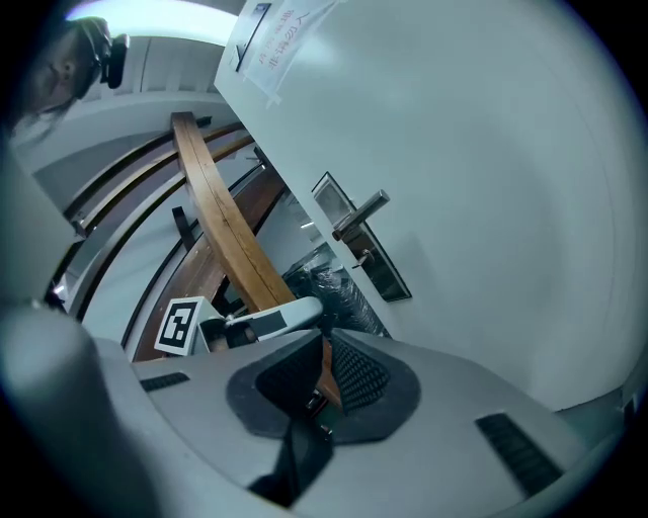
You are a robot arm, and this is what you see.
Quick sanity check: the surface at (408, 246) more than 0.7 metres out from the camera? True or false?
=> false
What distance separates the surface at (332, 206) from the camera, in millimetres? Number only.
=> 339
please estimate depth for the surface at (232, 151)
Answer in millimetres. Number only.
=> 822
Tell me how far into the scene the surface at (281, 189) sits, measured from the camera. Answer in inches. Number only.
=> 43.1
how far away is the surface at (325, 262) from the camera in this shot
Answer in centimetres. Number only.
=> 103.8
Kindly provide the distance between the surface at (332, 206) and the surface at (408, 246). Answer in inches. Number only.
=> 7.3
